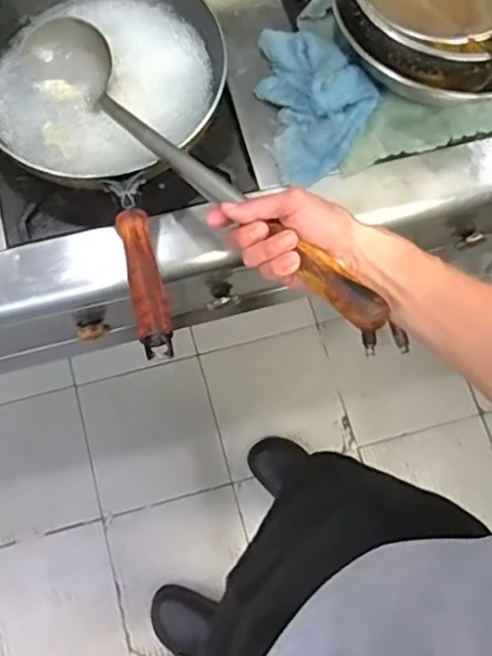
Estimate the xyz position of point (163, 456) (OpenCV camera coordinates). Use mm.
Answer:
(-194, 295, 1437)

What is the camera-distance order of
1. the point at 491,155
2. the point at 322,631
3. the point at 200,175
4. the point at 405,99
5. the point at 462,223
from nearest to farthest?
the point at 322,631
the point at 200,175
the point at 405,99
the point at 462,223
the point at 491,155

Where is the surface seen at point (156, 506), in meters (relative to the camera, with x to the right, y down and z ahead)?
(-0.208, 0.404, 1.421)

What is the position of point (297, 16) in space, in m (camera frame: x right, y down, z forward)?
(0.069, -0.415, 0.788)

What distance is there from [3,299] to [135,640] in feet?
3.15

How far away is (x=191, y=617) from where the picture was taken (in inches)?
51.10

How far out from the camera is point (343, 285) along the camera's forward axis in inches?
18.74

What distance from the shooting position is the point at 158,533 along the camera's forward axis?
1.41 metres

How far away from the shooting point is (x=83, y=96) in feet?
2.17

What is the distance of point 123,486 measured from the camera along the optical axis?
141.8 cm

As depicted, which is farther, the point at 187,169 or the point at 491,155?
the point at 491,155

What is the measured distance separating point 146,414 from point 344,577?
1.01m

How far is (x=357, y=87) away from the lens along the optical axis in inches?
28.24

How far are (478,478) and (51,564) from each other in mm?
971

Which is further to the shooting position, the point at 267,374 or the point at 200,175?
the point at 267,374

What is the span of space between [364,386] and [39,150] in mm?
1054

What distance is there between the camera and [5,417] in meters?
1.39

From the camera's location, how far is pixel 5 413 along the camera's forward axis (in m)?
1.39

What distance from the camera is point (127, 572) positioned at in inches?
54.50

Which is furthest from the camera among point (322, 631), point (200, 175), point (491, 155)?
point (491, 155)

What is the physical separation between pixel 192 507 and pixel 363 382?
49.5 centimetres

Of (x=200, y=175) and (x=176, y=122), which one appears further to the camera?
(x=176, y=122)

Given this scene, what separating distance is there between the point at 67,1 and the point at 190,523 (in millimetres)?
1111
